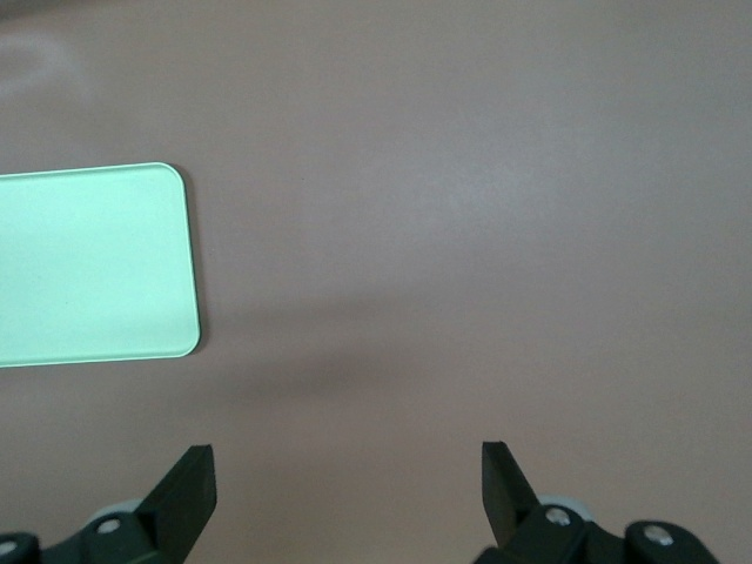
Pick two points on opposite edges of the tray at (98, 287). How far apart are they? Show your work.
Real size ≈ 26.6 cm
Edges: (89, 168), (100, 360)
Apparent size = √((100 - 89)² + (360 - 168)²) = 192 px
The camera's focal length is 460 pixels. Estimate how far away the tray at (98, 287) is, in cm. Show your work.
Distance from the camera = focal length · real size / apparent size = 460 · 26.6 / 192 = 63.7 cm
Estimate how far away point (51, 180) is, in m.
0.618
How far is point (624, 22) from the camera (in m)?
0.567
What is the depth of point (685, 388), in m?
0.608
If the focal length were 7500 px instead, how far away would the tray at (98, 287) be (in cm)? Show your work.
Distance from the camera = focal length · real size / apparent size = 7500 · 26.6 / 192 = 1039.1 cm
